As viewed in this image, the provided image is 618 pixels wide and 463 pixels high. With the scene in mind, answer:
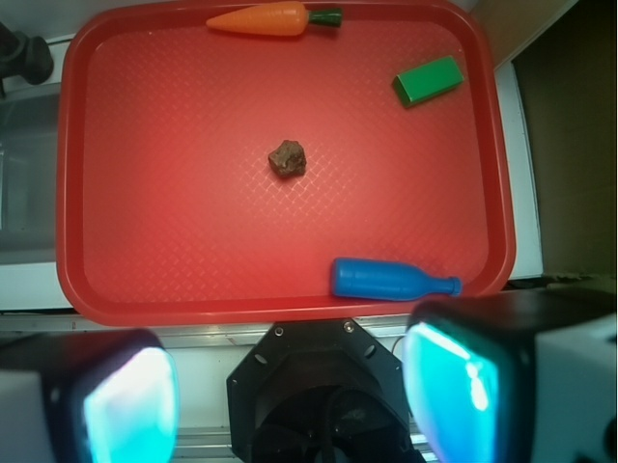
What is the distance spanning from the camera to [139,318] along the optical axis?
0.889ft

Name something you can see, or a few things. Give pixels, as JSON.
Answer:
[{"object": "carrot", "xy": [262, 18]}, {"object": "tray", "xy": [192, 241]}]

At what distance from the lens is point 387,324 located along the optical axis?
0.29m
